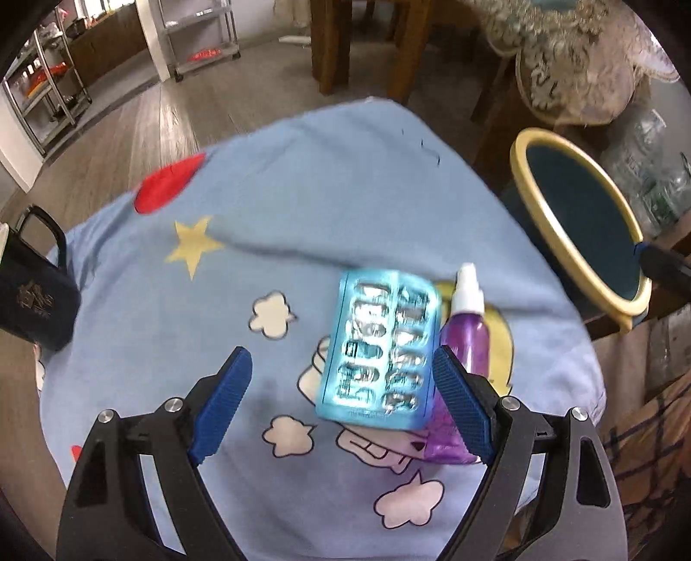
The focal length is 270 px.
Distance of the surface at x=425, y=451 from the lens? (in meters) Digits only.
0.128
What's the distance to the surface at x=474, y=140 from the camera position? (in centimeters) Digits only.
61.7
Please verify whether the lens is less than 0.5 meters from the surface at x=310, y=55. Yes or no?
no
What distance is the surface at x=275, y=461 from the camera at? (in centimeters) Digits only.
13.1
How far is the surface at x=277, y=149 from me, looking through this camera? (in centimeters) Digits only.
22.5
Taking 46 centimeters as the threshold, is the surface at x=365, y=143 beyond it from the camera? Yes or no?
no
